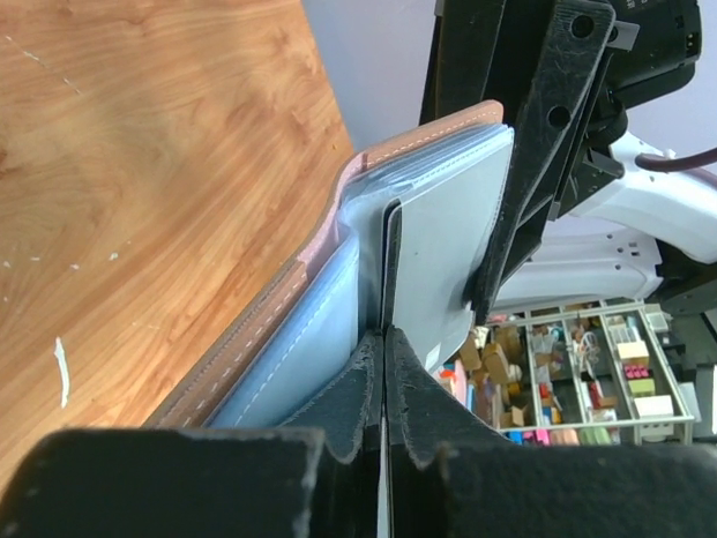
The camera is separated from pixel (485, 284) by 16.9 cm.
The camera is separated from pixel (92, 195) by 28.7 cm.
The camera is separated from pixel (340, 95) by 74.6 cm.
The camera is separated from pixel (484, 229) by 15.3 cm.
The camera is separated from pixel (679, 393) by 405.4 cm.
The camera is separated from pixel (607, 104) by 28.1 cm.
